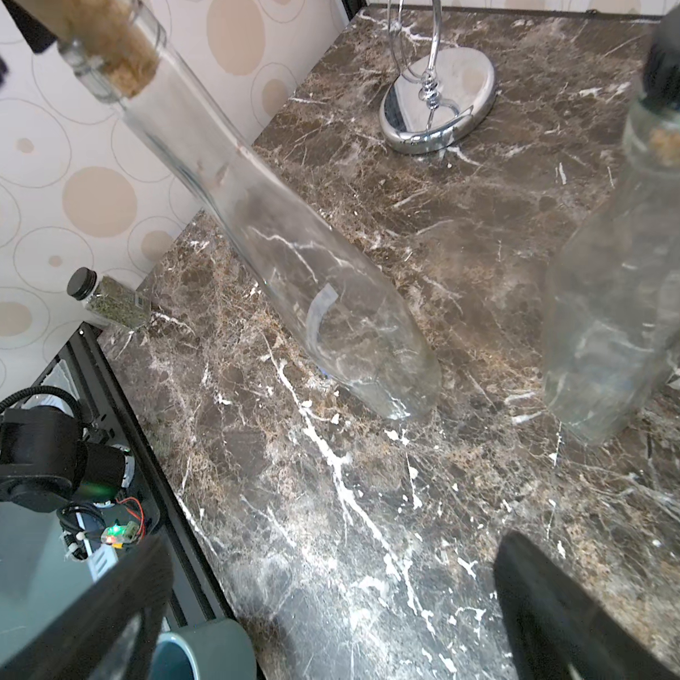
end effector lateral offset to the bottle at pixel (x=646, y=275) = right 105mm
the bottle at pixel (x=646, y=275) depth estimate = 129mm
in-hand camera vertical offset from the tool axis to the bottle at pixel (x=646, y=275) = up 48mm
